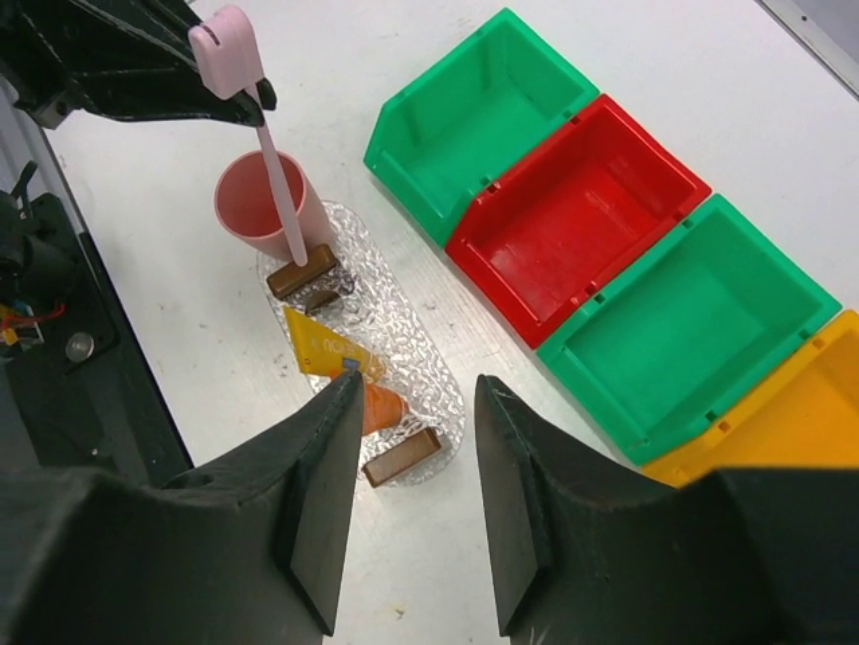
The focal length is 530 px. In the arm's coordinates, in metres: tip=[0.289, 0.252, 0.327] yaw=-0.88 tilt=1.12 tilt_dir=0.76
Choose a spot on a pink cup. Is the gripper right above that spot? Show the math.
Pink cup: pixel (246, 208)
Where the gripper would land: (470, 434)
Gap right in the image ≈ -0.192 m
Gap up in the image ≈ 0.192 m
Image right, in the arm's axes = (cos(yaw), sin(yaw)) = (cos(-0.88), sin(-0.88)) = (0.637, -0.771)
Image up, in the arm's axes = (-sin(yaw), cos(yaw)) = (0.771, 0.637)
Move = gap right × image right + gap up × image up = -0.192 × (0.637, -0.771) + 0.192 × (0.771, 0.637) = (0.026, 0.270) m
Goal = tip + move = (0.289, 0.252) + (0.026, 0.270) = (0.315, 0.522) m
Distance to move = √(0.026² + 0.270²) = 0.271 m
Lined up (within 0.02 m)? 0.271 ≥ 0.02, so no
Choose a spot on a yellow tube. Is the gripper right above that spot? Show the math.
Yellow tube: pixel (324, 352)
Where the gripper would land: (470, 434)
Gap right in the image ≈ -0.091 m
Gap up in the image ≈ 0.048 m
Image right, in the arm's axes = (cos(yaw), sin(yaw)) = (cos(-0.88), sin(-0.88)) = (0.637, -0.771)
Image up, in the arm's axes = (-sin(yaw), cos(yaw)) = (0.771, 0.637)
Move = gap right × image right + gap up × image up = -0.091 × (0.637, -0.771) + 0.048 × (0.771, 0.637) = (-0.021, 0.101) m
Goal = tip + move = (0.289, 0.252) + (-0.021, 0.101) = (0.268, 0.353) m
Distance to move = √((-0.021)² + 0.101²) = 0.103 m
Lined up (within 0.02 m)? 0.103 ≥ 0.02, so no
